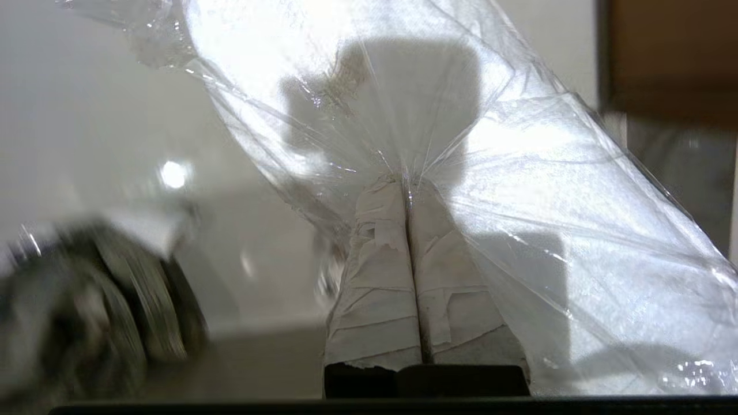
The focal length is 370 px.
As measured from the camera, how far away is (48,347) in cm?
43.5

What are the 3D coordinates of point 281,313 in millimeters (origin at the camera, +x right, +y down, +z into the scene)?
(-127, 145, 525)

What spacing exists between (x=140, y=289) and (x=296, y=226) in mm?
202

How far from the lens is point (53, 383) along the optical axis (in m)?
0.43

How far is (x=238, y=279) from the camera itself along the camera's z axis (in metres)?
0.51

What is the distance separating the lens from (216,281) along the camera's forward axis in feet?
1.70

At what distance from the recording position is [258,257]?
49.7 cm

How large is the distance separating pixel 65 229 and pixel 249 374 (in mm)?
291

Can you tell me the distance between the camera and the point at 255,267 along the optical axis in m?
0.50

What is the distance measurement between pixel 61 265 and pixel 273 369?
11.24 inches

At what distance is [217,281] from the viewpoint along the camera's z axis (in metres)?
0.52

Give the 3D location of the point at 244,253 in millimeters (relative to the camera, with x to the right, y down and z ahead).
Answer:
(-169, 57, 497)

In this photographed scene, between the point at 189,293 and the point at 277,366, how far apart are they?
0.17 meters

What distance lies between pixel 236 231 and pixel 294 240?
0.260ft

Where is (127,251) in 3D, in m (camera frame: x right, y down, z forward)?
(-0.296, 0.049, 0.449)

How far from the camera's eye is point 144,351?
480mm

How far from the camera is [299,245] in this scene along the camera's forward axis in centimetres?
48.4

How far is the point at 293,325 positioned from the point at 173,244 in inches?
7.87
